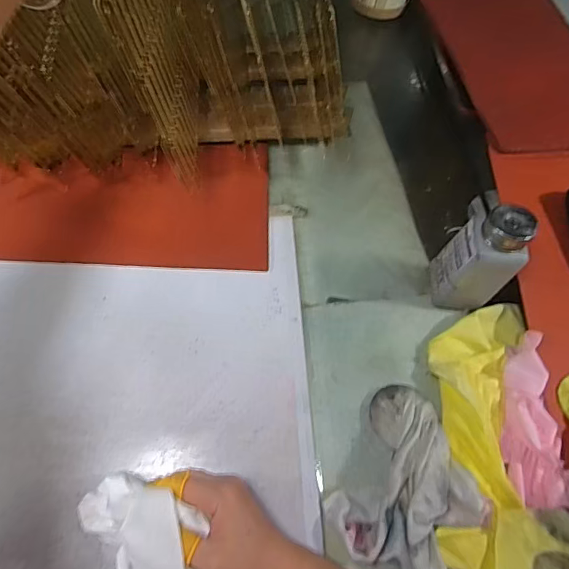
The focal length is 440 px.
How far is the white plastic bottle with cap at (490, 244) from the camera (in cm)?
43.5
